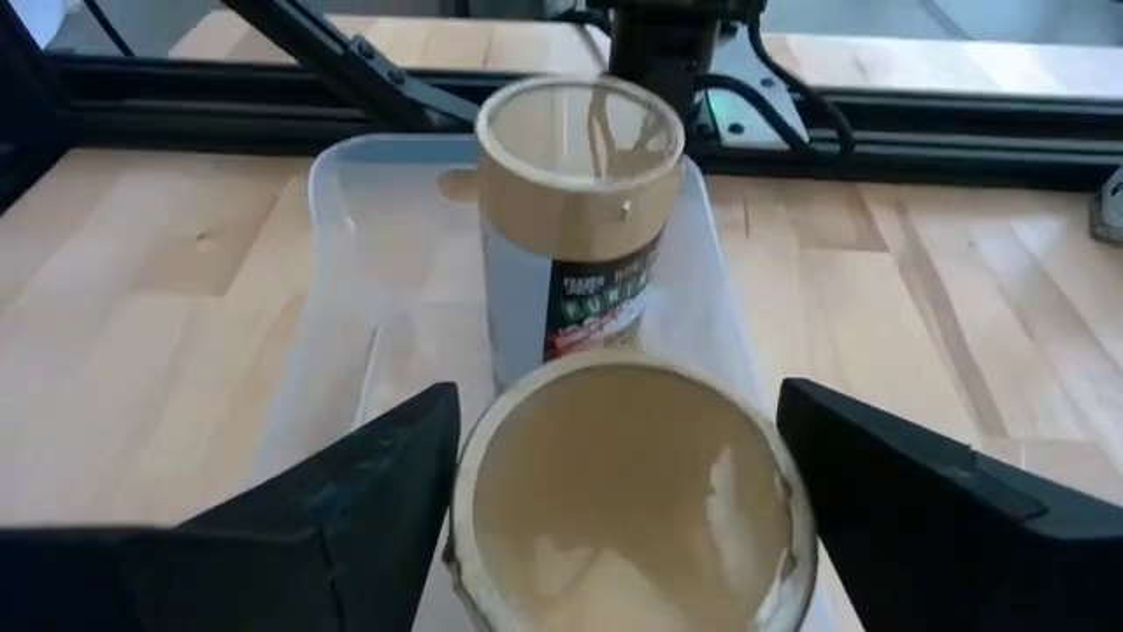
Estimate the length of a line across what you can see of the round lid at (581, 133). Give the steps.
True size ≈ 5.9 cm
Endpoints: (478, 133), (683, 133)
Size in pixels = 683 - 478 = 205 px
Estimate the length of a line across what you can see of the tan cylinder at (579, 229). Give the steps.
True size ≈ 5.5 cm
Endpoints: (483, 232), (662, 227)
Size in pixels = √((662 - 483)² + (232 - 227)²) = 179 px
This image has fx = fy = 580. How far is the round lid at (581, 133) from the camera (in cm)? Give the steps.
Depth = focal length × true size / size in pixels = 580 × 5.9 / 205 = 16.7 cm
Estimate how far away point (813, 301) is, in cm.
27.8
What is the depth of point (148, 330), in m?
0.256
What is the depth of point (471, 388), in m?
0.240
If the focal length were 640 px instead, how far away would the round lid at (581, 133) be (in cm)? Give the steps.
Depth = focal length × true size / size in pixels = 640 × 5.9 / 205 = 18.4 cm
